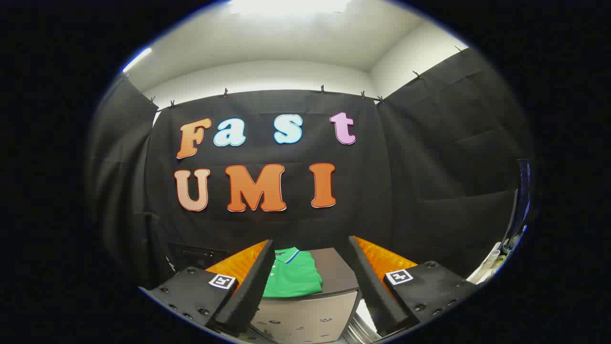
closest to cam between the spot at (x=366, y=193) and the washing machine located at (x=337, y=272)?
washing machine located at (x=337, y=272)
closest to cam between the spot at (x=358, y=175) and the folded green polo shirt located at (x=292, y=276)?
folded green polo shirt located at (x=292, y=276)
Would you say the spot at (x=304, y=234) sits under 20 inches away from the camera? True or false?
false
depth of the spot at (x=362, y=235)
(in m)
1.05
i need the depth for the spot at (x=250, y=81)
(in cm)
124
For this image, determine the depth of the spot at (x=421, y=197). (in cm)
87
